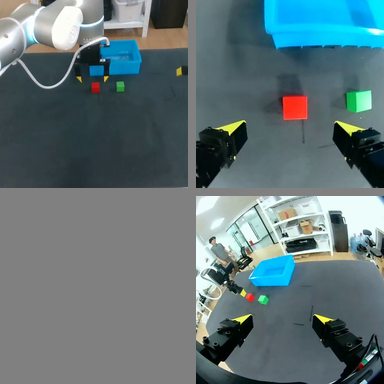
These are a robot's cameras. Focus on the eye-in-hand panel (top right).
Would you mind estimating how wide the red cube near (x=295, y=107) is in millimetres? Roughly is fine. Digits only.
Answer:
31
Which of the two, the red cube near (x=295, y=107) or the empty blue box near (x=330, y=32), is further from the camera?
Answer:
red cube
If you measured straight from the empty blue box near (x=330, y=32) to the green cube near (x=358, y=101) with a ruler, what would you get in millimetres? Roughly is fine. Digits only.
Answer:
99
